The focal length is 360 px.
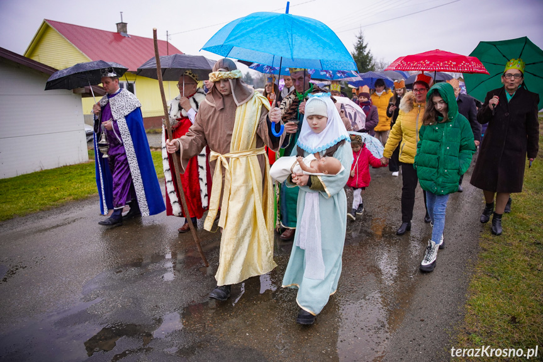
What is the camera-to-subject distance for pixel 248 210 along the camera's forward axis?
11.7 ft

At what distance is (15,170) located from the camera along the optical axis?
9469 millimetres

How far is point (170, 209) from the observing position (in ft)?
18.0

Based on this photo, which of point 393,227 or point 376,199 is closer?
point 393,227

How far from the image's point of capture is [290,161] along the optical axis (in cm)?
315

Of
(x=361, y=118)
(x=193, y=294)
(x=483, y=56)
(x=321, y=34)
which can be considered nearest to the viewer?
(x=321, y=34)

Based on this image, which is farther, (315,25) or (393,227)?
(393,227)

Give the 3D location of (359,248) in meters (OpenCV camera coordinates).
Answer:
(1.15, 0.88, 4.71)

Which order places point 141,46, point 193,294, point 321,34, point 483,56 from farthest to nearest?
point 141,46 → point 483,56 → point 193,294 → point 321,34

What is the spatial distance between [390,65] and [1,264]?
17.6 ft

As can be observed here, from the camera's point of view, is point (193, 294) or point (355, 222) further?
point (355, 222)

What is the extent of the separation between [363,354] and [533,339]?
4.60ft

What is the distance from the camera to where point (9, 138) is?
9344 millimetres

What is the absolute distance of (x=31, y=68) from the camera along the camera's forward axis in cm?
966

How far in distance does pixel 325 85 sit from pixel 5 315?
11951mm

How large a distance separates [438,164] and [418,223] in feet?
5.79

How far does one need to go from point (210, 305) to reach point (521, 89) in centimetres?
467

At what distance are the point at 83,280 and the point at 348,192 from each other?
195 inches

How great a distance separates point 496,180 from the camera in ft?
16.5

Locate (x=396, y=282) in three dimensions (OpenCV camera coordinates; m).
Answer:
(1.33, 1.08, 3.83)

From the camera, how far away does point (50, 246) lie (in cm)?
487

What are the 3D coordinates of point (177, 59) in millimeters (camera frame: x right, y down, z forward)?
(-1320, -1699, 5043)

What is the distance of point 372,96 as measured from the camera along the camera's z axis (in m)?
9.98
